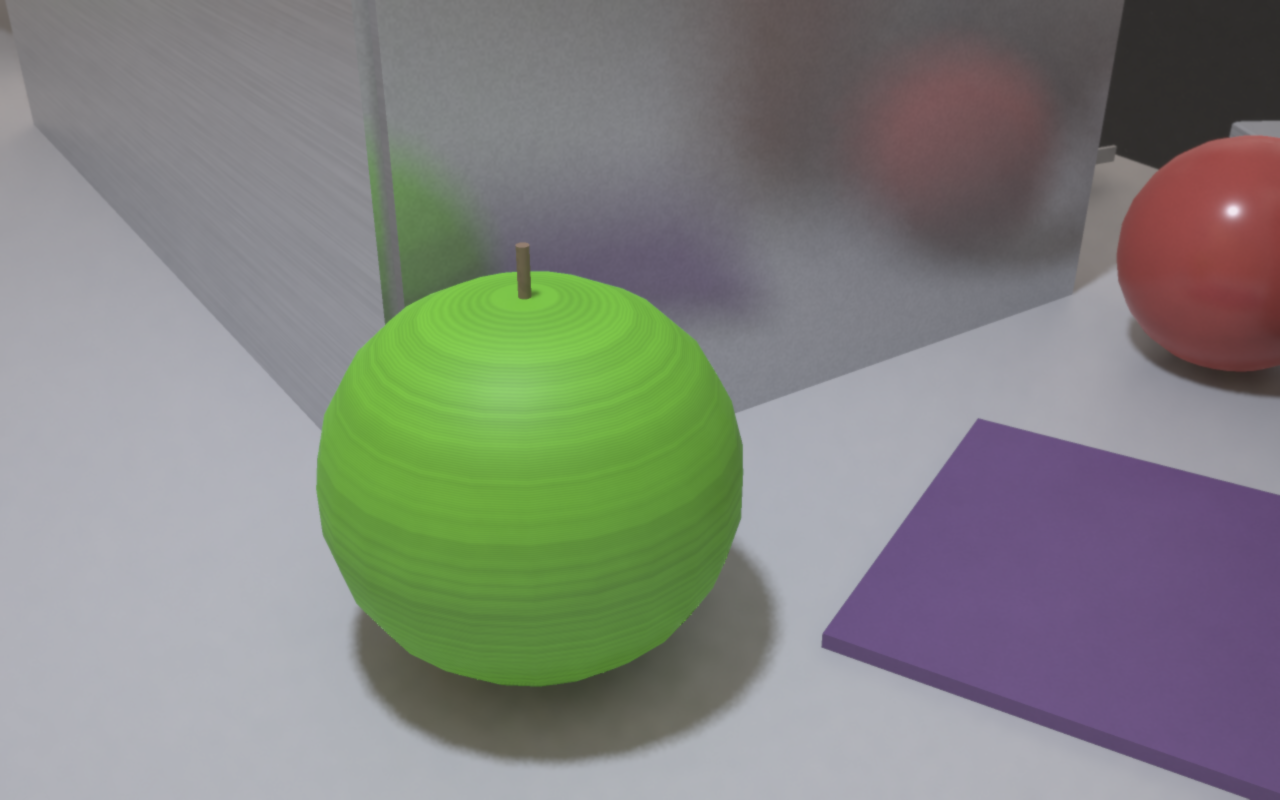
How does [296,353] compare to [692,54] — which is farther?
[296,353]

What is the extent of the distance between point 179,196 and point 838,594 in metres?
0.25

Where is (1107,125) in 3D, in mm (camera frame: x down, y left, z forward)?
(-673, -1147, 3167)

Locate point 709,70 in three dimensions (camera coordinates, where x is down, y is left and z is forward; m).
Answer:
(-0.078, -0.016, 0.304)

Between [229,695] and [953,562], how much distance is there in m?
0.16

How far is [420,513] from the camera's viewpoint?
0.22m

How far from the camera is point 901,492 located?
1.055 ft

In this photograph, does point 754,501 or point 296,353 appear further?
point 296,353

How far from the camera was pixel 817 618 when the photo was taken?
278 mm

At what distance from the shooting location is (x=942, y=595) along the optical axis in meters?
0.28

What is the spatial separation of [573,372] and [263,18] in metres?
0.13

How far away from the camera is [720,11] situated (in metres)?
0.30

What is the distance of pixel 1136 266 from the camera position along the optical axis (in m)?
0.36

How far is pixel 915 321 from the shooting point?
386mm

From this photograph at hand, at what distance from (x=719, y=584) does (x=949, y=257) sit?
0.480 feet

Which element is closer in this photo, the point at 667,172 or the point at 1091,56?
the point at 667,172

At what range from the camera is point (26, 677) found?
26.1 cm
